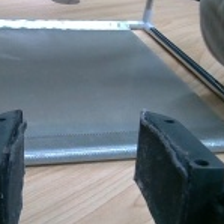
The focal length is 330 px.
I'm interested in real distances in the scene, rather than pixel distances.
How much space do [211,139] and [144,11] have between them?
0.25 m

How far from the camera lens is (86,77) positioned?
33.0 cm

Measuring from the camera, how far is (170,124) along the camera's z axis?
0.329ft

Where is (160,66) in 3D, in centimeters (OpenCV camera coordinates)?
(5.1, -5.0, 38.1)

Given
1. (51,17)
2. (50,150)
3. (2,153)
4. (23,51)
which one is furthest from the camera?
(51,17)

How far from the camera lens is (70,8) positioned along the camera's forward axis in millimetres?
523

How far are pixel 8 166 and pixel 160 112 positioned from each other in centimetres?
23.3

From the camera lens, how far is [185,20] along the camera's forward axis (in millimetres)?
550

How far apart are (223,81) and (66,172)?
0.23 metres

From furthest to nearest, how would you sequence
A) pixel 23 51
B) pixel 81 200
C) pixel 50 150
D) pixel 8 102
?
pixel 23 51, pixel 8 102, pixel 50 150, pixel 81 200

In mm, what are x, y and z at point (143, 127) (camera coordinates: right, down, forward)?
(9, 5, 106)

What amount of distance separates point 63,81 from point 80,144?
9.6 cm

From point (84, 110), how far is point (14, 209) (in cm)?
19.8

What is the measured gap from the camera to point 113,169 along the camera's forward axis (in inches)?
8.95

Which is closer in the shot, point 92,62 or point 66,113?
point 66,113

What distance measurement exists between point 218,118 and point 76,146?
0.14 meters

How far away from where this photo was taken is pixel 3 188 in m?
0.07

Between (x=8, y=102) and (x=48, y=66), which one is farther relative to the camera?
(x=48, y=66)

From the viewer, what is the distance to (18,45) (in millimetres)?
367

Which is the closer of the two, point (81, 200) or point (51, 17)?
point (81, 200)

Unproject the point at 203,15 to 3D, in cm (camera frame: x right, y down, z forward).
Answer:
(8.3, -9.0, 32.7)

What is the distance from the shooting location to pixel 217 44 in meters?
0.33

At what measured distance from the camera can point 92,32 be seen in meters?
0.44
